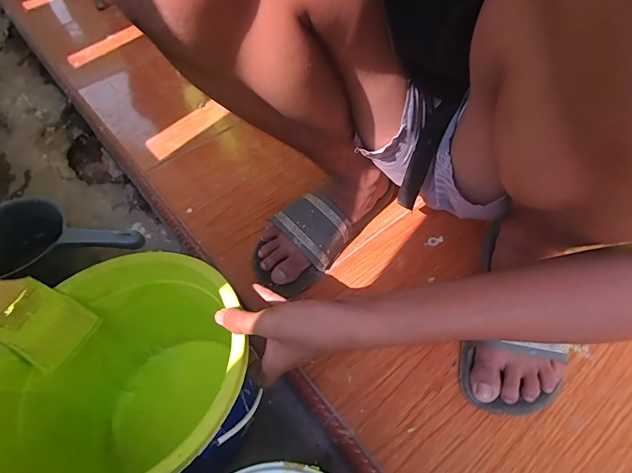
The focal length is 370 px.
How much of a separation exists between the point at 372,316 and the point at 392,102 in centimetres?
19.3

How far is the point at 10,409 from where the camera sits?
34.1 cm

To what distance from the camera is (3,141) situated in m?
0.91

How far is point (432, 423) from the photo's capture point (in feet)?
1.34

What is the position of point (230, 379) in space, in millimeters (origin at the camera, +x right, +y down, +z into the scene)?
(-71, 121, 314)

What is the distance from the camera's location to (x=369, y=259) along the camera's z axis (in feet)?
1.81

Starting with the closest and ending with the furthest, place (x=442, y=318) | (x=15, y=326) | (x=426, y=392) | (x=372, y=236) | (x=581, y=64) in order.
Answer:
(x=581, y=64)
(x=442, y=318)
(x=15, y=326)
(x=426, y=392)
(x=372, y=236)

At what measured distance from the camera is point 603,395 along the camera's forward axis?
1.333ft

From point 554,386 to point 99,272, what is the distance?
497 millimetres

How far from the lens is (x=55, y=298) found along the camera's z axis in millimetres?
361

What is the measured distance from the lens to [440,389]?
42.8 centimetres

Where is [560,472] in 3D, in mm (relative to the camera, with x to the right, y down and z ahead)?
(252, 243, 366)

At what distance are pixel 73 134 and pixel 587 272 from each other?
1.03 meters

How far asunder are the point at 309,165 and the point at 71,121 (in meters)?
0.65

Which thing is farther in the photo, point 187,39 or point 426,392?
point 426,392

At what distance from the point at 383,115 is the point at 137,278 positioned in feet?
1.01

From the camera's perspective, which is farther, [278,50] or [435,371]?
[435,371]

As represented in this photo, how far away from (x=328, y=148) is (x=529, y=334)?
26.0 cm

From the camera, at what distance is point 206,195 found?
0.67 meters

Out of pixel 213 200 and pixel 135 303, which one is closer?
pixel 135 303

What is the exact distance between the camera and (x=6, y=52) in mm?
1210

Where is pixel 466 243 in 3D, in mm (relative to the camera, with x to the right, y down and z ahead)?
(225, 11, 548)

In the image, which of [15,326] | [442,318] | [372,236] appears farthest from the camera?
[372,236]
